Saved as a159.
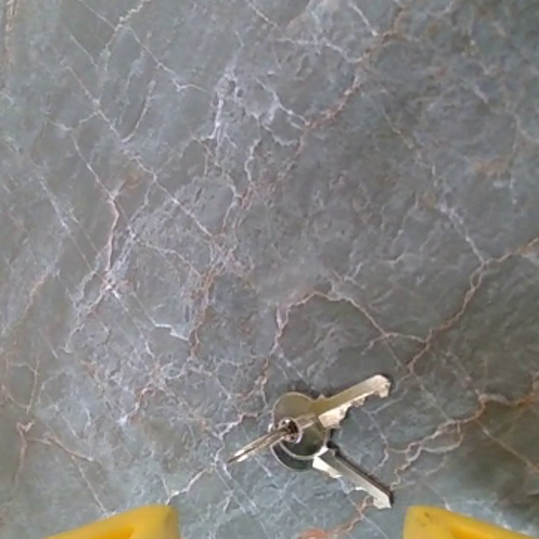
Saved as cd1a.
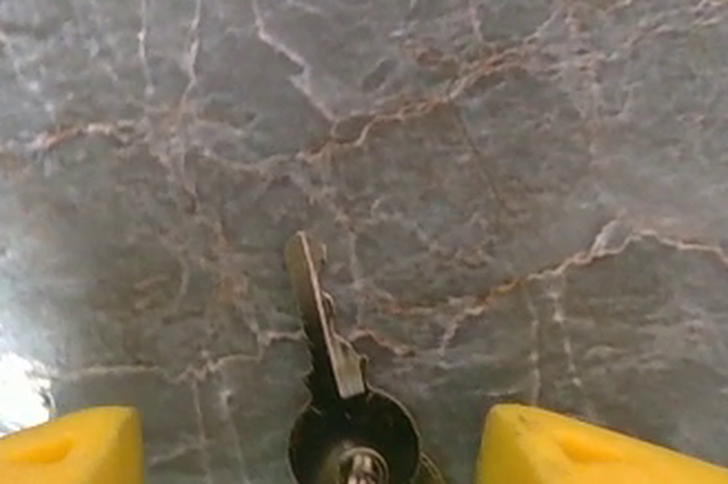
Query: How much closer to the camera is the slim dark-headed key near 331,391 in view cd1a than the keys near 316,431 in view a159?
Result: 2.8 cm
